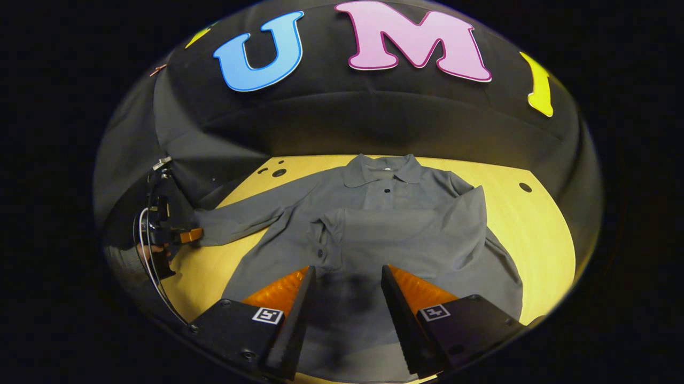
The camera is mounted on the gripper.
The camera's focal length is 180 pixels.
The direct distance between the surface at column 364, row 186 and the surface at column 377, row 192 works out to 40mm.
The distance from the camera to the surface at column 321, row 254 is 268mm.
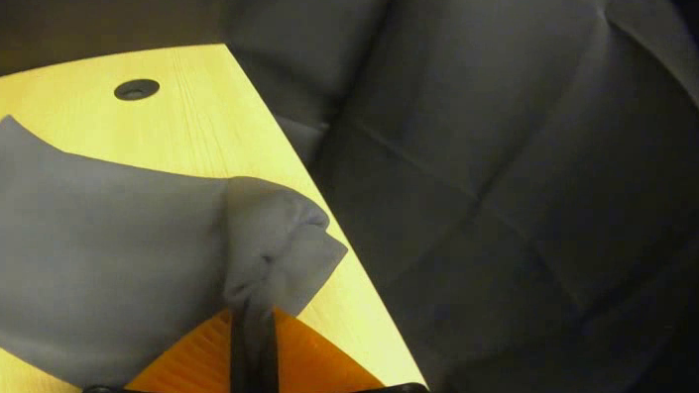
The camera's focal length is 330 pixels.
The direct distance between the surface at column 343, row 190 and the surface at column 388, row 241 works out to 153mm.
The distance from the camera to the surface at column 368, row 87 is 555mm.
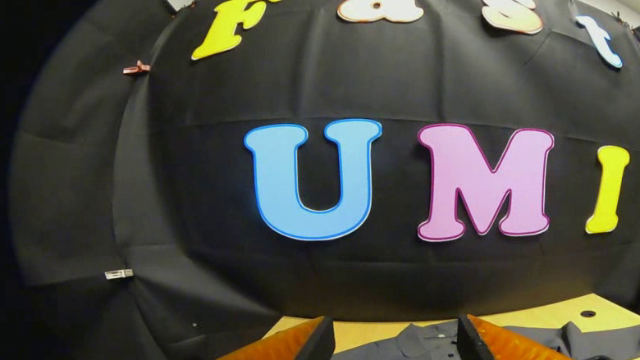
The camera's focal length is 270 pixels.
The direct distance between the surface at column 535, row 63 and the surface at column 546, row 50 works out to 81mm.
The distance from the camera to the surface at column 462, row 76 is 537mm.
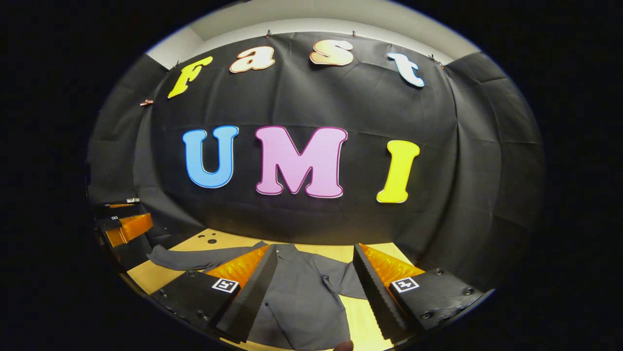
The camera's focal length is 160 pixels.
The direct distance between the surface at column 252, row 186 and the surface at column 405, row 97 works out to 904mm.
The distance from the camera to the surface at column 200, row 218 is 758mm.
